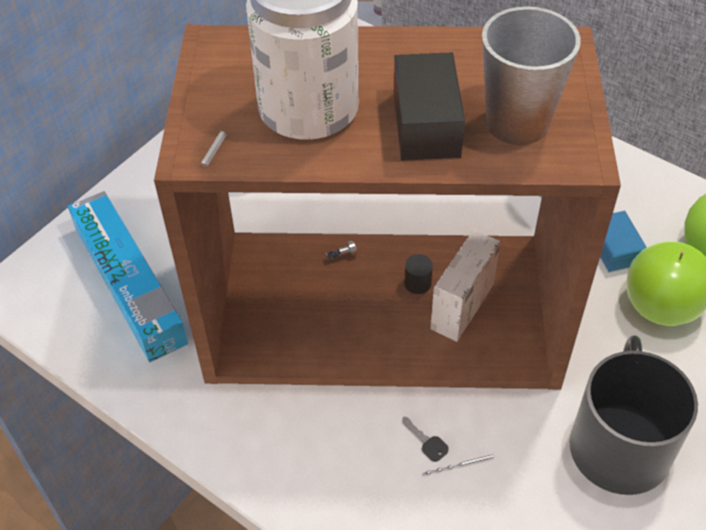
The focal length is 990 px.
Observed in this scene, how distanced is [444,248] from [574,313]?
0.218 m

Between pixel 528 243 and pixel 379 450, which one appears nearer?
pixel 379 450

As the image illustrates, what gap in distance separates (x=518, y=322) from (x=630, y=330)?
4.39 inches

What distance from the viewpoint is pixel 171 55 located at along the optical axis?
1147mm

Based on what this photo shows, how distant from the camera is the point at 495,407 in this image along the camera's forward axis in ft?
3.018

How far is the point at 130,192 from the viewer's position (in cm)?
109.3

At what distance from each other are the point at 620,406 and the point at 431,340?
0.185m

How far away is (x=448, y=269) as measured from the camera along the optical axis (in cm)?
91.7

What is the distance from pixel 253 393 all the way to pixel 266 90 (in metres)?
0.332

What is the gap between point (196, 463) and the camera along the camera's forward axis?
889 millimetres

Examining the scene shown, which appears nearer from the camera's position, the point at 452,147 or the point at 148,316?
the point at 452,147

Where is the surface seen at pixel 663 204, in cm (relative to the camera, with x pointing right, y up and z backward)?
(33.5, 6.5, -107.1)

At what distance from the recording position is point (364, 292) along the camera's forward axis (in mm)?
988

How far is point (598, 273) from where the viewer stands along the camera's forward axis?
1015 millimetres

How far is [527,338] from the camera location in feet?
3.123

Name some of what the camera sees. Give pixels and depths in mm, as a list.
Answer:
- key (428,442): 894 mm
- block (621,243): 1004 mm

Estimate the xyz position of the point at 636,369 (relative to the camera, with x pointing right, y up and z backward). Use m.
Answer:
(0.248, -0.091, -0.866)

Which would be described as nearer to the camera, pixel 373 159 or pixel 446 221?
pixel 373 159
